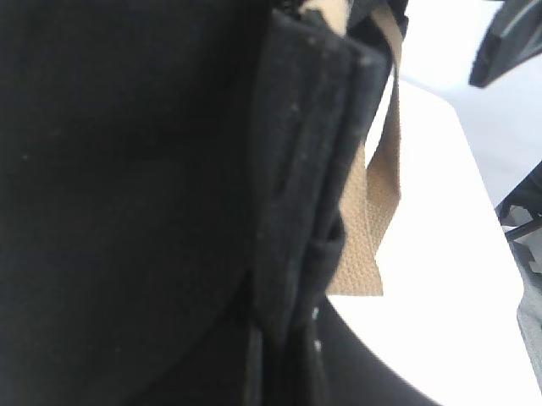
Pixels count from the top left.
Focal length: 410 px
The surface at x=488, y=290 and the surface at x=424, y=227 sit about 5 centimetres from each other.
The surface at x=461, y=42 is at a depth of 43 centimetres.
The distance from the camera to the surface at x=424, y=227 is 26 centimetres.
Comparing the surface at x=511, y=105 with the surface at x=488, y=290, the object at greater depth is the surface at x=511, y=105.
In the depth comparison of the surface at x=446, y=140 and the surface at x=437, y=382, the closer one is the surface at x=437, y=382.
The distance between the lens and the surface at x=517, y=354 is 22 centimetres.
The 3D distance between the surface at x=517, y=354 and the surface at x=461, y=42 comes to 33 centimetres.
